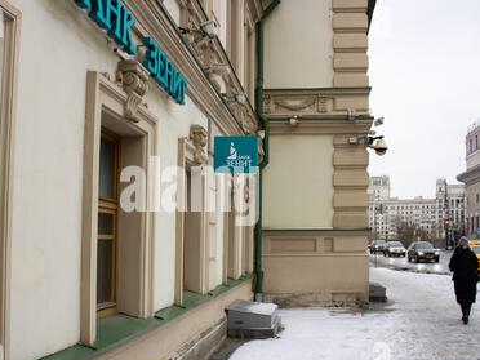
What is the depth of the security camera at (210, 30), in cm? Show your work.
Opposite edges: (210, 20), (210, 38)
Real size ≈ 22.1 cm
Apparent size = 38 - 20 = 18 px
Focal length ≈ 610 px
Distance from the camera = focal length * real size / apparent size = 610 * 22.1 / 18 = 748.9 cm
